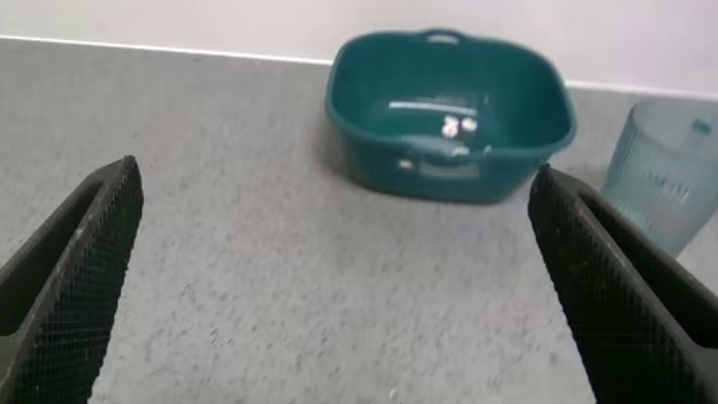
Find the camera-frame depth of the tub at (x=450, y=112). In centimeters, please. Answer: ~58.9 cm
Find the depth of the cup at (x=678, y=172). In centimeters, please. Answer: ~38.8 cm
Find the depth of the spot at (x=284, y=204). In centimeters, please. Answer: ~47.1 cm
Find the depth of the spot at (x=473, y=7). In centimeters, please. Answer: ~62.7 cm
